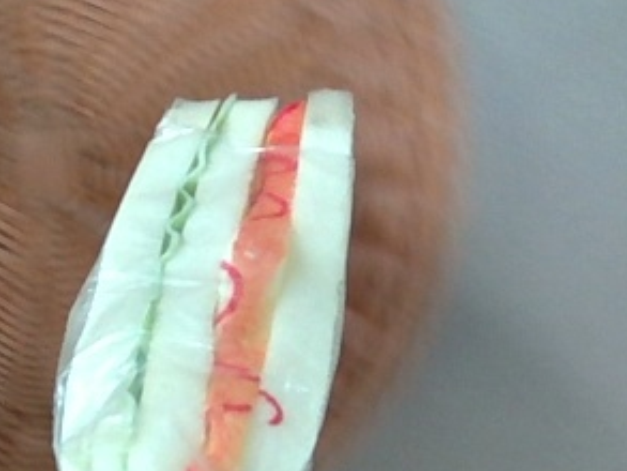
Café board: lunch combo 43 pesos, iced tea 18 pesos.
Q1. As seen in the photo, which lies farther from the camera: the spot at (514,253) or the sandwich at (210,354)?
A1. spot at (514,253)

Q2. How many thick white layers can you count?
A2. There are three thick white layers.

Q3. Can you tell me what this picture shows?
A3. A sandwich with white layers and green and orange-red fillings, in clear plastic, is seen close up against a brown woven surface with a plain grey area to the right.

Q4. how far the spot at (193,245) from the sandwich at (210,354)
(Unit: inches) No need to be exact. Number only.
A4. 1

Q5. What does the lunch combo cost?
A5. 43 pesos

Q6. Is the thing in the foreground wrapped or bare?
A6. It is wrapped in clear plastic.

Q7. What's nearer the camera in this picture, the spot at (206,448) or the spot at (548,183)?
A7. spot at (206,448)

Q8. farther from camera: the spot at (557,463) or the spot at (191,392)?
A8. spot at (557,463)

